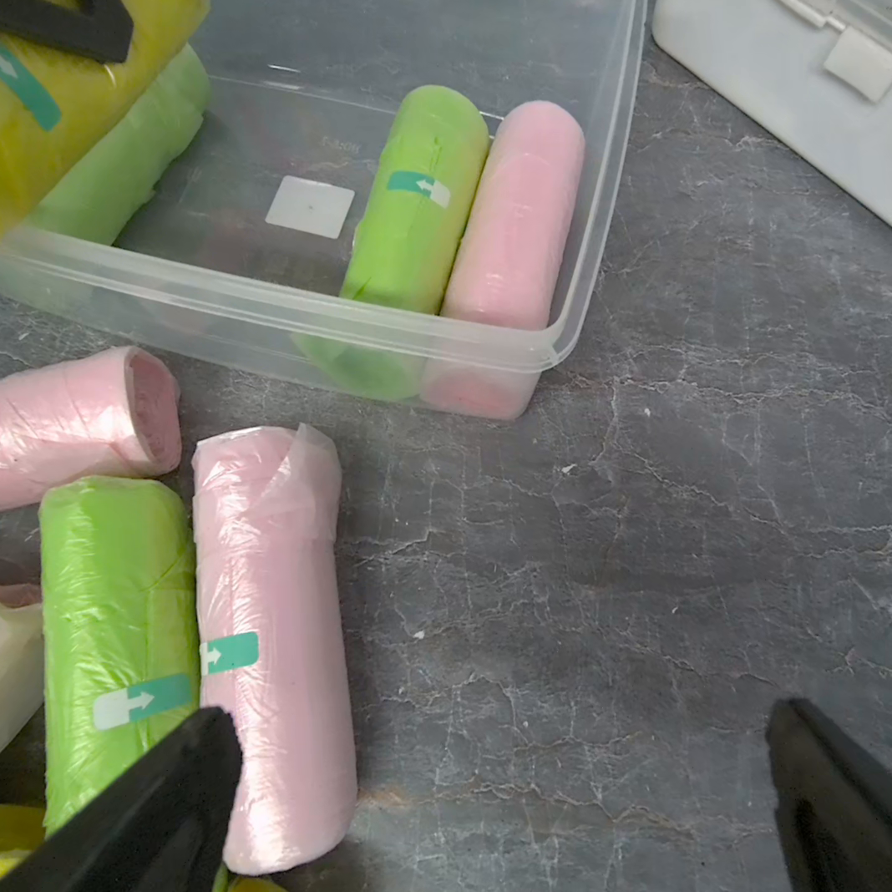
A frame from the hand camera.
Query: If the gripper moves left in the camera's view, relative to the green roll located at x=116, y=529 is it heading away from it or toward it?
Result: Toward it.
Query: To retreat from the green roll, should a gripper at the image's centre head left or right in the picture?
Result: Right.
